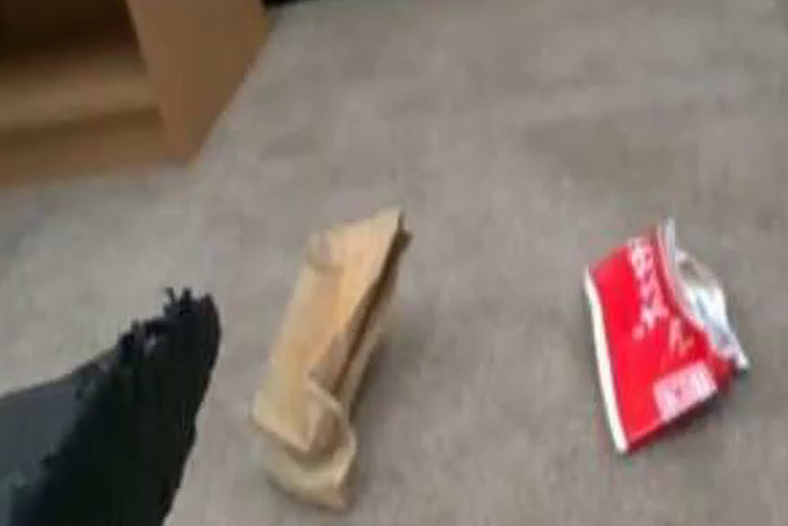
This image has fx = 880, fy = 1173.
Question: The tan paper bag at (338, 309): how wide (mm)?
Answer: 64 millimeters, roughly.

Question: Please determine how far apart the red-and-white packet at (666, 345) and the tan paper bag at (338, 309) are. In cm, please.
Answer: About 23.0 centimeters apart.

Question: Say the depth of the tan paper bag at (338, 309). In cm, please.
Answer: It's 61.3 centimeters away.

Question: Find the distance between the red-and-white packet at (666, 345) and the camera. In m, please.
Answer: The camera is 0.607 meters from the red-and-white packet at (666, 345).

